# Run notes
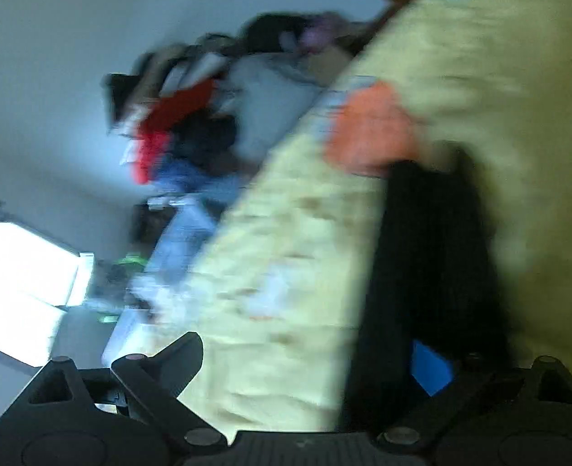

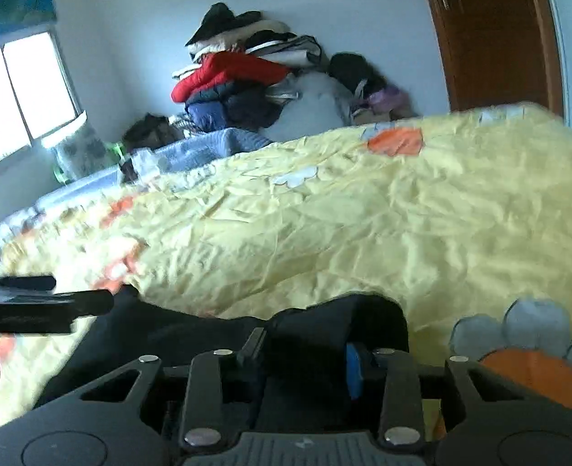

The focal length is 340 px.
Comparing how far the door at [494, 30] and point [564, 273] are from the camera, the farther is the door at [494, 30].
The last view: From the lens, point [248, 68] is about 1.84 meters away.
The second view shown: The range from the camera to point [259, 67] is 1.88 meters.
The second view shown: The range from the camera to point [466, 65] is 1.90 meters.
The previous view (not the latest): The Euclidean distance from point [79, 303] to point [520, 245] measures 2.65 meters.
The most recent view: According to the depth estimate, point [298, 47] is 2.00 meters from the camera.
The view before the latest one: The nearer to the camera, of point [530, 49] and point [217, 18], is point [530, 49].
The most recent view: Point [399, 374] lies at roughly 0.08 meters from the camera.
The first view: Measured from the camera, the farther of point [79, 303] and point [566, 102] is point [79, 303].
